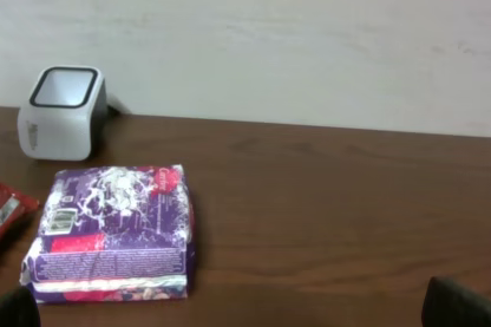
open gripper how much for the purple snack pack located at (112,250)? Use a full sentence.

The real-world width of the purple snack pack located at (112,250) is close to 4.4 in.

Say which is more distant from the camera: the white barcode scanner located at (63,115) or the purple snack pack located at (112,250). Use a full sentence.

Between the purple snack pack located at (112,250) and the white barcode scanner located at (63,115), the one that lies farther from the camera is the white barcode scanner.

